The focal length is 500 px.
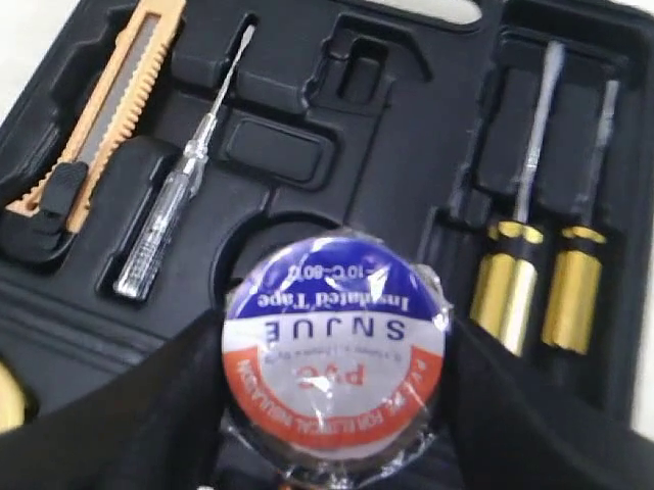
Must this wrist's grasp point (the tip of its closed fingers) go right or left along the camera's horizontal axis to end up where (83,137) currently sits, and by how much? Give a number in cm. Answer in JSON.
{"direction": "left", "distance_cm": 10.8}

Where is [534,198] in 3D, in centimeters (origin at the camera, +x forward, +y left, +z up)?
(21.7, -8.9, 1.2)

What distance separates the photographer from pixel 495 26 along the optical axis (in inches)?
9.60

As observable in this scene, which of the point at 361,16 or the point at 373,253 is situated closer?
the point at 373,253

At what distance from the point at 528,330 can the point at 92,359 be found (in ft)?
0.552

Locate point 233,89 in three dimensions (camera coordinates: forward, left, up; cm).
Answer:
(23.6, 4.3, 6.4)

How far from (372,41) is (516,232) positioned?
4.44 inches

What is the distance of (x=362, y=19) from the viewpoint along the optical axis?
0.244m

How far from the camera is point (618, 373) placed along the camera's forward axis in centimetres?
19.3

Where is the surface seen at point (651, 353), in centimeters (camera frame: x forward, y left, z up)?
(20.1, -12.9, -5.1)

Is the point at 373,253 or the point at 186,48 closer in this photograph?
the point at 373,253

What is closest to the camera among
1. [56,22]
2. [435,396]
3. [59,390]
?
[435,396]

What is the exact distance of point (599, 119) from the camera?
23.0 centimetres

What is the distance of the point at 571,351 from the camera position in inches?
7.80

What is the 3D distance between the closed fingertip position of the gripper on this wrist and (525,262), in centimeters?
11.8

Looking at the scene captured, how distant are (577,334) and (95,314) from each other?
0.612 ft

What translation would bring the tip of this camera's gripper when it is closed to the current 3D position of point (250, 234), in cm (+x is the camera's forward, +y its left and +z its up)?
(9.4, 3.4, 3.0)

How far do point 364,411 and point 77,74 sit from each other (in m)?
0.229

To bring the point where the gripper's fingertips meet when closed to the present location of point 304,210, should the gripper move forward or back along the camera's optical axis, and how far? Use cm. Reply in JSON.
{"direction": "forward", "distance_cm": 9.2}

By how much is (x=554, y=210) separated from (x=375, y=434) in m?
0.176

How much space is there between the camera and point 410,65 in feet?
0.788

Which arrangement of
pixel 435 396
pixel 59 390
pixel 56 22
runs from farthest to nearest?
pixel 56 22 > pixel 59 390 > pixel 435 396

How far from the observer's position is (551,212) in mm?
215

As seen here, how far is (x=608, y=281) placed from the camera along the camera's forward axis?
0.207 m

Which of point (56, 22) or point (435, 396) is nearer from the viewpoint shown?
point (435, 396)

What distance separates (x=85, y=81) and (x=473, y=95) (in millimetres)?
184

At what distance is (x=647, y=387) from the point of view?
0.197m
